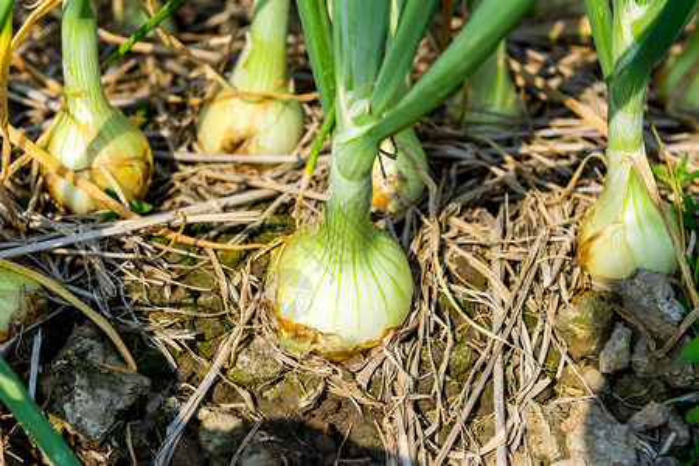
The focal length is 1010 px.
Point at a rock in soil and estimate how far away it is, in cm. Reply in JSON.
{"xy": [90, 384], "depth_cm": 49.5}
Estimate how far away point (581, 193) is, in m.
0.62
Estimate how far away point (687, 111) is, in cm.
69.3
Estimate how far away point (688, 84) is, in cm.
68.8
